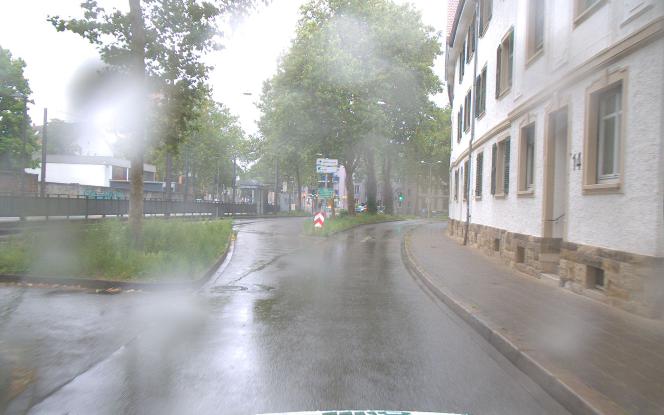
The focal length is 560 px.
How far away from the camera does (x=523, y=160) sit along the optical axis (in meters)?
14.0

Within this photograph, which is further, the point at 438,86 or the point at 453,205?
the point at 438,86

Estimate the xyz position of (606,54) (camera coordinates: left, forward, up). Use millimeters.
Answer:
(-4335, 9008, 2300)

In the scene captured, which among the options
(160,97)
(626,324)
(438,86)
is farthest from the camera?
(438,86)

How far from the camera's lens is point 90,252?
397 inches

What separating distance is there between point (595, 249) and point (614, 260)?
64cm

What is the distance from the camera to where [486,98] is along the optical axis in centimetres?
1989

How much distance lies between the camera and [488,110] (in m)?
19.8

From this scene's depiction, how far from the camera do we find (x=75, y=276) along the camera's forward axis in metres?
9.63

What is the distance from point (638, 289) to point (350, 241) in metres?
28.1

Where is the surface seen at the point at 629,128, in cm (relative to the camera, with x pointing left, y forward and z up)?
(-434, 828, 107)

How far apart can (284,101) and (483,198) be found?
21286mm

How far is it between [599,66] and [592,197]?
2095mm

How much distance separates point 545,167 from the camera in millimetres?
12080

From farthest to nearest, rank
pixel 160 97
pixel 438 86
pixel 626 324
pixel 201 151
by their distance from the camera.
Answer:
pixel 201 151 → pixel 438 86 → pixel 160 97 → pixel 626 324

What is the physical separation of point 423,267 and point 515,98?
192 inches

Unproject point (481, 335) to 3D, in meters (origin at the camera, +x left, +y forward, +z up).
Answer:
(-1.76, 6.79, -1.52)

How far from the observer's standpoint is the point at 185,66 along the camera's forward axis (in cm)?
1407

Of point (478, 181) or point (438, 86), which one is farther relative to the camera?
point (438, 86)

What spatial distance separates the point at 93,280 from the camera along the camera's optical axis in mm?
9598

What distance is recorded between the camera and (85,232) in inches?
484

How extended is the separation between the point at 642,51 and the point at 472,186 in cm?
1501
